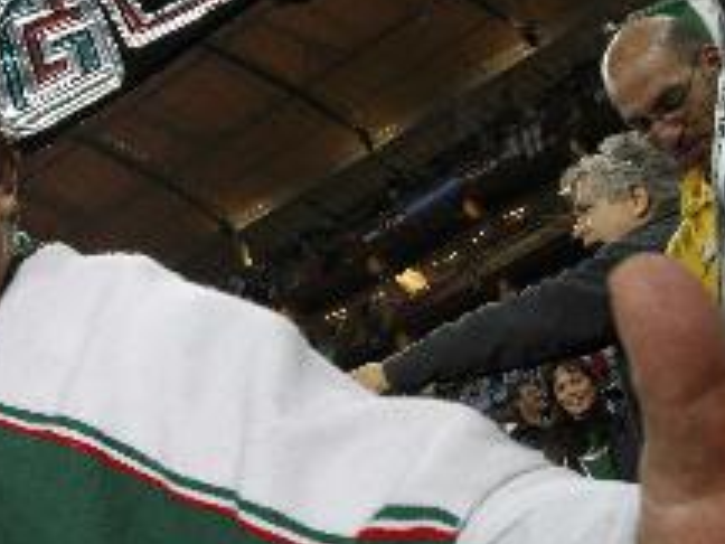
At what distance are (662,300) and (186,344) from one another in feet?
2.34

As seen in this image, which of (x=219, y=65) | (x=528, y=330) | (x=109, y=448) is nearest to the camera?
(x=109, y=448)

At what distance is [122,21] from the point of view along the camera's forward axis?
209 cm

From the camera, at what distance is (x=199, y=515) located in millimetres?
1254

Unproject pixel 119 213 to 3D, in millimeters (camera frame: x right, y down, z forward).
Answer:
(-1243, -301, 7543)

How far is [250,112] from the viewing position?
7.66 metres

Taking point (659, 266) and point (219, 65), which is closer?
point (659, 266)

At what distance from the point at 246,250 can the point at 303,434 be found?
23.3 ft

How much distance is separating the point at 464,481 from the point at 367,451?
0.10m

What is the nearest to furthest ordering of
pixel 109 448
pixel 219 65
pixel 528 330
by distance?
pixel 109 448 < pixel 528 330 < pixel 219 65

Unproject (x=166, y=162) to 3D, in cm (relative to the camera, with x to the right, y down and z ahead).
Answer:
(-109, -61, 822)

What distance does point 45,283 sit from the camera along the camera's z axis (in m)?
1.58

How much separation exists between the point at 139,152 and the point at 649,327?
678 centimetres

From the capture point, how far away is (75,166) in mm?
7489

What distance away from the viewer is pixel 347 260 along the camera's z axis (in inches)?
380

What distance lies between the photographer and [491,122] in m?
8.75

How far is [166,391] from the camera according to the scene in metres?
1.35

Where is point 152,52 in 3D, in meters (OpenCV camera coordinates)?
(-0.30, -0.31, 2.12)

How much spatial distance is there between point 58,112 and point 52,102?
2 cm

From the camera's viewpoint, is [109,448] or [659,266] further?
[109,448]

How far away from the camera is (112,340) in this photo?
1447 mm

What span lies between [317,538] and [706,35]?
239cm
